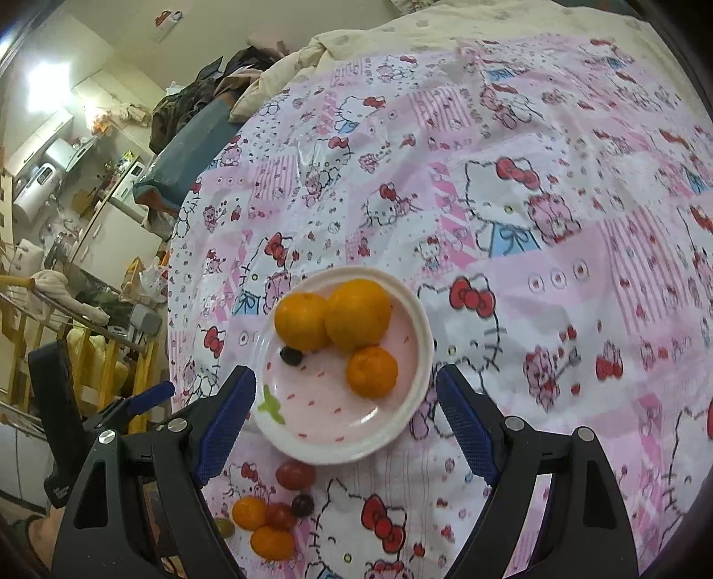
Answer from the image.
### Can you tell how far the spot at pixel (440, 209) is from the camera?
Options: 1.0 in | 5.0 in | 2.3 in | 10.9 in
10.9 in

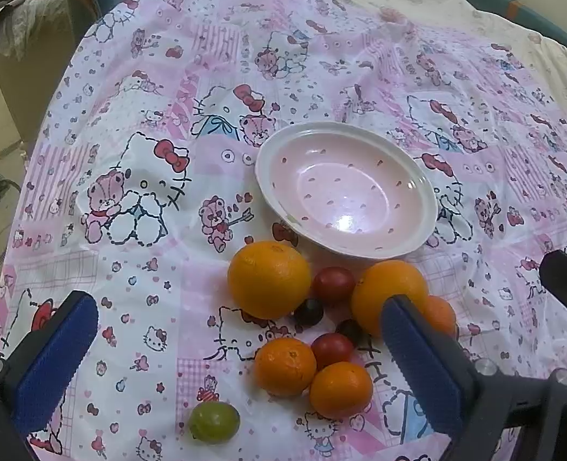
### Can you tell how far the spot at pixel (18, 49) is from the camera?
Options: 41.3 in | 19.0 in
19.0 in

